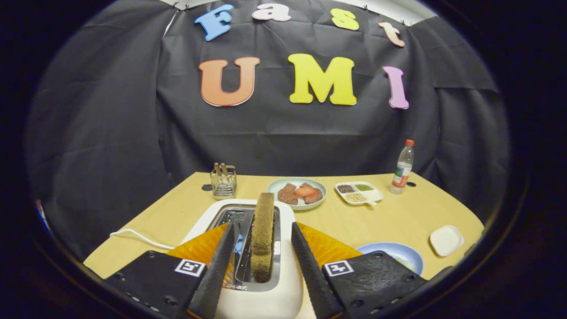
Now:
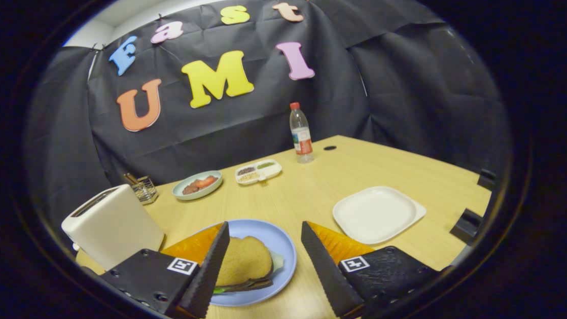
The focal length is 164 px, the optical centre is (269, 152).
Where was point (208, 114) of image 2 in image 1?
[305, 114]
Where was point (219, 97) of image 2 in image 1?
[321, 100]
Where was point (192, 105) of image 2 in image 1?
[292, 99]
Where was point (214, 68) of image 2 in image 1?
[323, 68]
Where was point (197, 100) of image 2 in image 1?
[298, 95]
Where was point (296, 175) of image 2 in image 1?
[394, 205]
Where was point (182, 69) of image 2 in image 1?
[289, 57]
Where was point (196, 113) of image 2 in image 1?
[292, 108]
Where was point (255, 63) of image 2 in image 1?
[361, 77]
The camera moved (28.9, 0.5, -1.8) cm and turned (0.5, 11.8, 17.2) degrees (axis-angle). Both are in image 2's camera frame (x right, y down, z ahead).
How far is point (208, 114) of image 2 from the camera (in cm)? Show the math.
Same point in image 1: (305, 114)
Lens distortion: too large to triangulate
Depth by eye ≈ 80.8 cm
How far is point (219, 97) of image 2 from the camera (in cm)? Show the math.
Same point in image 1: (321, 100)
Lens distortion: too large to triangulate
Depth by eye ≈ 80.5 cm
